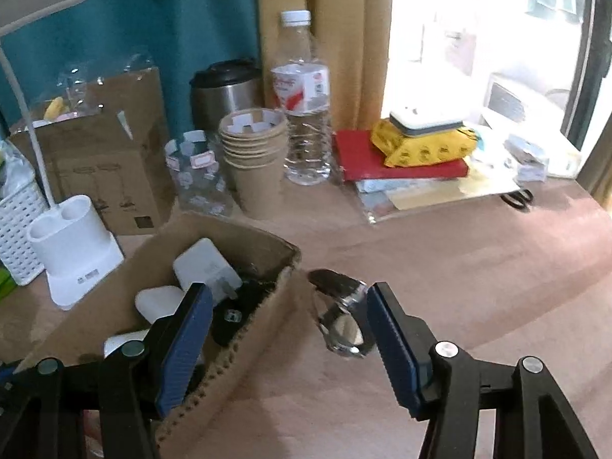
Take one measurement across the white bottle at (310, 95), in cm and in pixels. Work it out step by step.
Actual size ≈ 6.2 cm
Endpoints: (278, 100), (329, 93)
Size in the image = √((329 - 278)² + (100 - 93)²) = 51 px
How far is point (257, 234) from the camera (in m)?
0.261
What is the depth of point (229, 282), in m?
0.252
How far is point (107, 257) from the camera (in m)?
0.314
